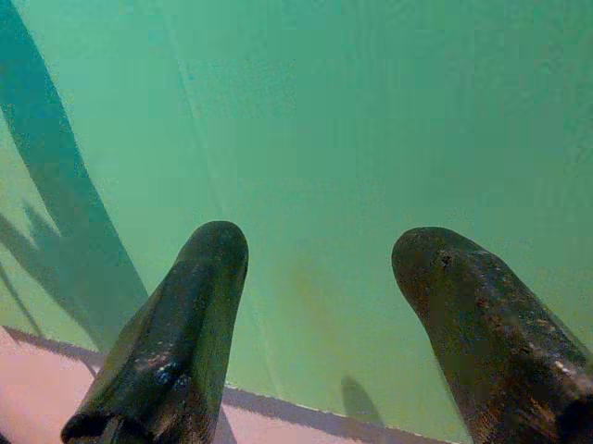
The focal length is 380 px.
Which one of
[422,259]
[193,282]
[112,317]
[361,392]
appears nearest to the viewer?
[193,282]

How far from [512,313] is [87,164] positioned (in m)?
0.160

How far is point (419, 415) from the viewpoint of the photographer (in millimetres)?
159

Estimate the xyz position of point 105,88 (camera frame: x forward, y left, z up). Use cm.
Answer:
(13.3, 6.8, 4.6)

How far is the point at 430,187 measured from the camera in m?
0.104

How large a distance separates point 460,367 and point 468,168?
51mm

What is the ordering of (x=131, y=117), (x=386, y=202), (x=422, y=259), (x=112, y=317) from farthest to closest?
(x=112, y=317)
(x=131, y=117)
(x=386, y=202)
(x=422, y=259)

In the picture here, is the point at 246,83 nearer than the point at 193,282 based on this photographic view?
No

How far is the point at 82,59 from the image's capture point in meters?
0.130

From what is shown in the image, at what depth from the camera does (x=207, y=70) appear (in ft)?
0.382

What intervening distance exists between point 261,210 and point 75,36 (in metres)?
0.086

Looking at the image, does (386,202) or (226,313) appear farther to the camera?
(386,202)

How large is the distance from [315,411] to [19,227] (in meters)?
0.188

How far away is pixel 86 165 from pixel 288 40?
10.5 cm

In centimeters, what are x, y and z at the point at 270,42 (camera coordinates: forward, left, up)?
(10.5, 0.7, 4.9)

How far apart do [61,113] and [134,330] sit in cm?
12.2

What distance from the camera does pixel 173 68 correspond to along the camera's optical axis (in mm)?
120

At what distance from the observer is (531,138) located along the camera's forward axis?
0.300 ft

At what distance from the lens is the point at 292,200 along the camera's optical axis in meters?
0.130

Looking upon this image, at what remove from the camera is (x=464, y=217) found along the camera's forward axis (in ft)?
0.339

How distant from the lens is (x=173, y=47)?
0.381 ft

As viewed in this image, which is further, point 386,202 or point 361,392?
point 361,392

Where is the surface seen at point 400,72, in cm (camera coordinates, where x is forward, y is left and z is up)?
(9.6, -2.7, 3.7)
